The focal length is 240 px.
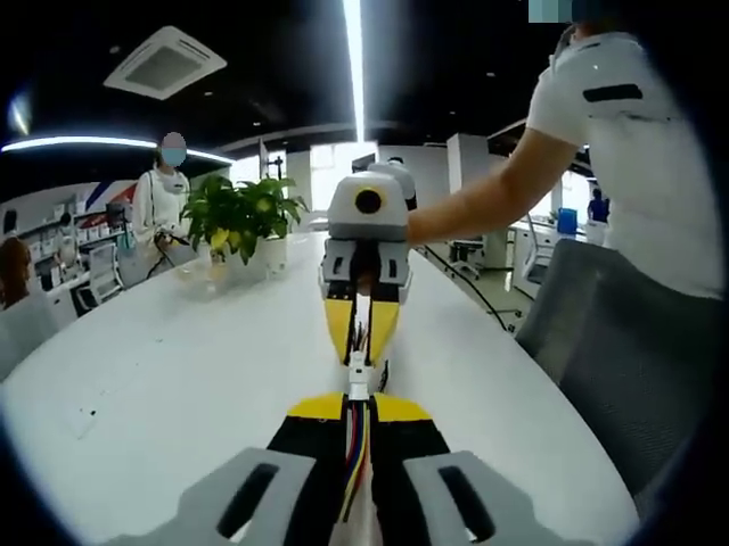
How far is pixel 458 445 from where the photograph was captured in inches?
6.36

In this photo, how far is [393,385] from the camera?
0.823ft

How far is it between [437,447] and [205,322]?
0.481m

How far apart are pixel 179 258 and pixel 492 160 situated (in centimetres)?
593.1

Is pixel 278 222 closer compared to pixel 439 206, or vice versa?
pixel 439 206

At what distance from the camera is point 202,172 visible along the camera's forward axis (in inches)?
198.38

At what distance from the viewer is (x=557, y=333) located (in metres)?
0.246

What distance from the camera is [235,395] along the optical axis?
227mm

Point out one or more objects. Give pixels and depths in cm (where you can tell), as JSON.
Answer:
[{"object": "multicoloured cable", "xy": [354, 444]}, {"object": "potted plant", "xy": [239, 212], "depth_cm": 54.8}, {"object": "white table", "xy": [171, 375], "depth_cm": 24.0}]

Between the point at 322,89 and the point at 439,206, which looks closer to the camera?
the point at 439,206

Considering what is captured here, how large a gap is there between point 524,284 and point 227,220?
3137 mm

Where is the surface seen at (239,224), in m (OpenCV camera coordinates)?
(-0.310, -0.152, 0.547)

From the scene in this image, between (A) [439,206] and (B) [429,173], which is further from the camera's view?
(B) [429,173]

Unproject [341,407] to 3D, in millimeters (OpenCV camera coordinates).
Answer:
(-9, 54, 94)

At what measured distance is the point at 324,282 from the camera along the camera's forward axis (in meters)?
0.202

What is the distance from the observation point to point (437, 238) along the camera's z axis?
335 millimetres

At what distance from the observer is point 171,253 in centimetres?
98.4

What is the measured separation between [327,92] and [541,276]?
3768 millimetres
